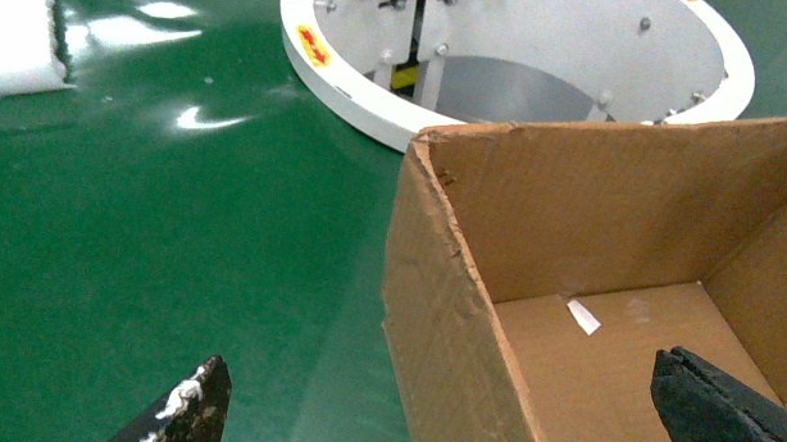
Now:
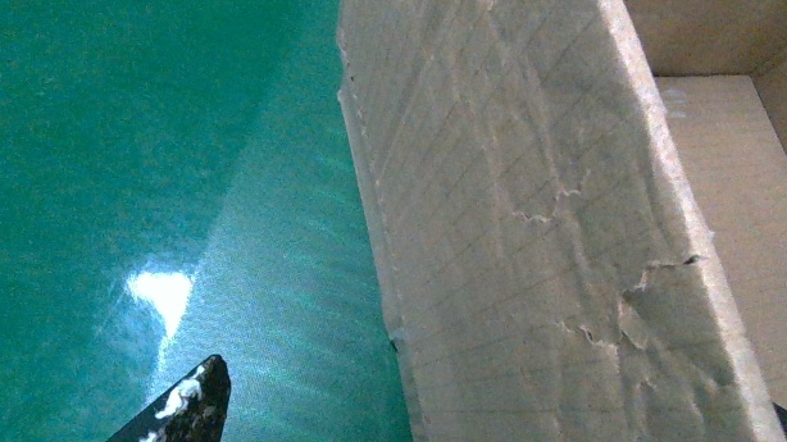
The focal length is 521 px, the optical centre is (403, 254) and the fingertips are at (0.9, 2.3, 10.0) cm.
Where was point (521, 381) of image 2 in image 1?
out of view
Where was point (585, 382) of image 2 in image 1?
out of view
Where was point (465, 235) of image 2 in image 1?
[463, 440]
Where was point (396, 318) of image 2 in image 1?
out of view
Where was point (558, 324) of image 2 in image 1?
out of view
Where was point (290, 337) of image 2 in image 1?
out of view
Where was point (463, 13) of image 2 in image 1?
[450, 321]
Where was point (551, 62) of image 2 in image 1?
[487, 360]
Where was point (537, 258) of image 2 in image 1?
out of view
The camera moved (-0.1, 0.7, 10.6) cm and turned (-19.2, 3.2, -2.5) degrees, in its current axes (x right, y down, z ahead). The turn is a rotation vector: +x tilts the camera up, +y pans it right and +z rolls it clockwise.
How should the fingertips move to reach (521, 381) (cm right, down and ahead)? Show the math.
In image 1: out of view, so can't triangulate
Estimated depth ≈ 10.9 cm
Right of the camera = (x - centre x) * depth / focal length = (521 - 403) * 10.9 / 521 = 2.5 cm
Down from the camera = (y - centre y) * depth / focal length = (381 - 254) * 10.9 / 521 = 2.7 cm
From the fingertips = (right, down, depth) - fingertips = (2.5, 2.7, 10.9) - (0.9, 2.3, 10.0) = (1.6, 0.4, 0.9) cm
Between the fingers? maybe
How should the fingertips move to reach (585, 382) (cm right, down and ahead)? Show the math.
In image 1: out of view, so can't triangulate
Estimated depth ≈ 8.5 cm
Right of the camera = (x - centre x) * depth / focal length = (585 - 403) * 8.5 / 521 = 3.0 cm
Down from the camera = (y - centre y) * depth / focal length = (382 - 254) * 8.5 / 521 = 2.1 cm
From the fingertips = (right, down, depth) - fingertips = (3.0, 2.1, 8.5) - (0.9, 2.3, 10.0) = (2.1, -0.2, -1.5) cm
Between the fingers? maybe
